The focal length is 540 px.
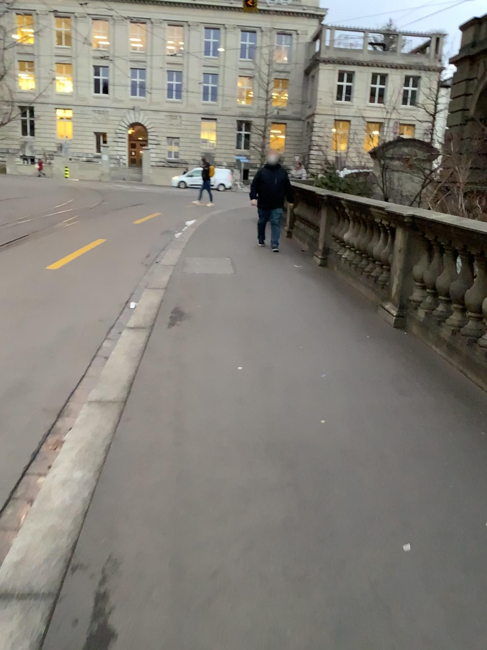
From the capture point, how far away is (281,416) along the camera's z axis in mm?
3152

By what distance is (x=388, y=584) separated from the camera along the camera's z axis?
6.29ft

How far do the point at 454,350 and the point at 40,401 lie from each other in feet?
9.64

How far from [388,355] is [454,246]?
100 centimetres

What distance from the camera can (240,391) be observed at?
349 centimetres

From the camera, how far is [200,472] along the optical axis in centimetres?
258

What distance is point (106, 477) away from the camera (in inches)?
99.3

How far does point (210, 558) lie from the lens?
6.63 ft

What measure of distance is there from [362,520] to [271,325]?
276cm

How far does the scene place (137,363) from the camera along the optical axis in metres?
3.96

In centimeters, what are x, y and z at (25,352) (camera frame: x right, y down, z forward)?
(-175, 28, 432)

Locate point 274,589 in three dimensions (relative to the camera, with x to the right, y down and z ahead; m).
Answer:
(0.11, 0.95, 1.88)

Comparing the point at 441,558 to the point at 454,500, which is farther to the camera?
the point at 454,500

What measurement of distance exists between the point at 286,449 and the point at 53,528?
119 centimetres

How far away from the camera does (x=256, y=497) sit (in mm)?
2396

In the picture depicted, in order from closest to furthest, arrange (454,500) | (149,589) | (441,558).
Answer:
(149,589)
(441,558)
(454,500)

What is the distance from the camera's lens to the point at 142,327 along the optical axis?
480 centimetres

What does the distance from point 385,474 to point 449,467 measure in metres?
0.35

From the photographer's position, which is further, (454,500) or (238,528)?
(454,500)

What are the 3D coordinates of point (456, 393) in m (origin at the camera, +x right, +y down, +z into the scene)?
(1.41, 0.50, 3.55)

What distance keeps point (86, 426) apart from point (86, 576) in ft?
3.75

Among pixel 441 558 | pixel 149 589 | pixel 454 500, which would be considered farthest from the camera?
pixel 454 500
